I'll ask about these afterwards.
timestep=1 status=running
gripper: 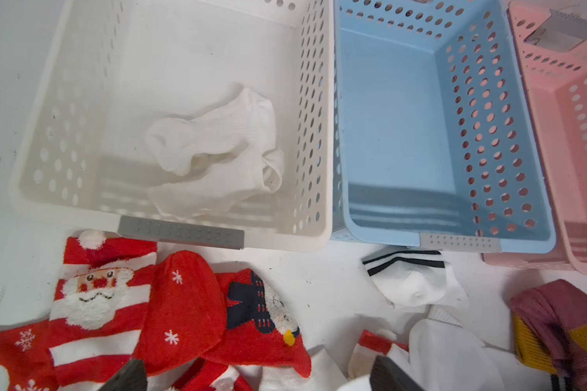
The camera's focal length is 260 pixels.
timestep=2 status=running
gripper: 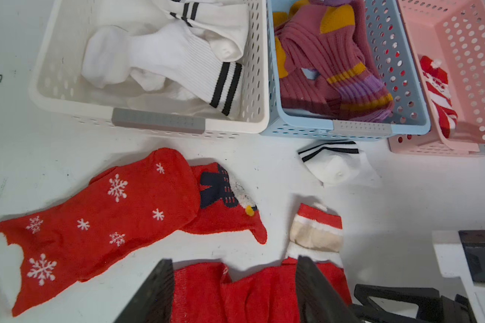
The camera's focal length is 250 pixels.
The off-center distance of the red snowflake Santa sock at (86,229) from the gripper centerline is 14.5 centimeters to the left.
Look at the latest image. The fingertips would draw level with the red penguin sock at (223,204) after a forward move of 14.2 centimeters.
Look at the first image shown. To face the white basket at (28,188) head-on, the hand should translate 14.5 centimeters to the left and 3.3 centimeters up.
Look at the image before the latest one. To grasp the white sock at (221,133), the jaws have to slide left.
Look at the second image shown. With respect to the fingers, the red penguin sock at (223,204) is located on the left.
